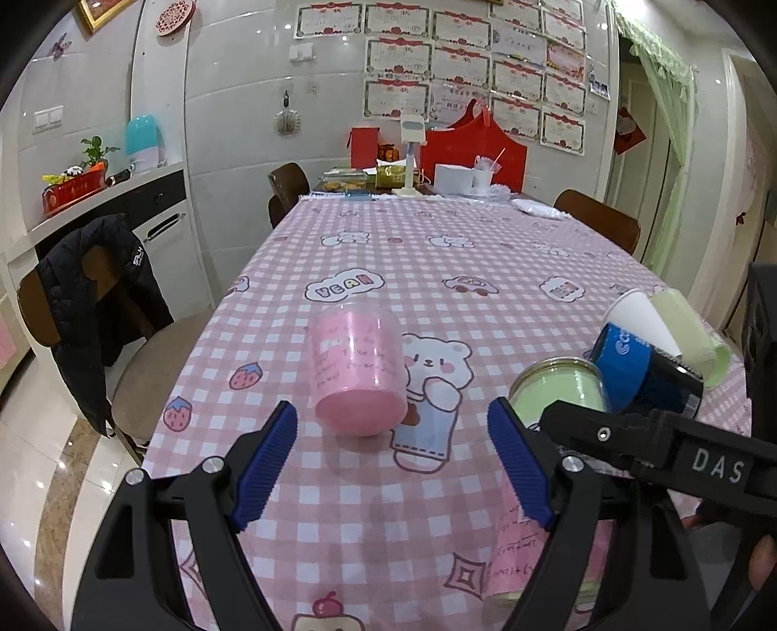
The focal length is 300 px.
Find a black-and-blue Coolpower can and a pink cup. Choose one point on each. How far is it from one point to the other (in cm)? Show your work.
Black-and-blue Coolpower can: pixel (643, 380), depth ≈ 15.8 cm
Pink cup: pixel (354, 342), depth ≈ 17.7 cm
Offset in the image plane ≈ 20.8 cm
Depth offset = 17.7 - 15.8 = 1.9 cm
Straight-line distance = √(offset in the image plane² + depth offset²) = √(20.8² + 1.9²) = 20.9 cm
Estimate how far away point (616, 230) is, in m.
0.726
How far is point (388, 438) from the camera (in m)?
0.185
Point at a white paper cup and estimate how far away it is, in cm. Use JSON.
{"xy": [632, 312], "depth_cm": 22.4}
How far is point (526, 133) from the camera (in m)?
1.069
